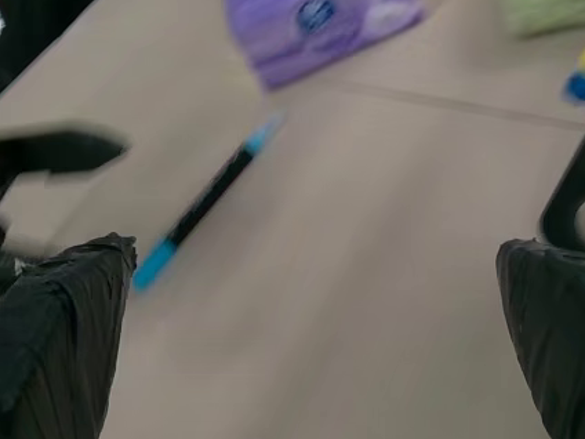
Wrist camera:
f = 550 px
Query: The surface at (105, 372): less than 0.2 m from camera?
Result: Yes.
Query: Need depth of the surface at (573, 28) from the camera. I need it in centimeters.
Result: 29.0 cm.
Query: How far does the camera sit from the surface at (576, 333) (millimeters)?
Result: 77 mm.
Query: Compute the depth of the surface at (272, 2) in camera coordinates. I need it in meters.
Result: 0.328 m.
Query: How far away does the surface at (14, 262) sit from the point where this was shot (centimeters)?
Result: 18.4 cm.
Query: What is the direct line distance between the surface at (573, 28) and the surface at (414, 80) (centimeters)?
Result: 8.4 cm.
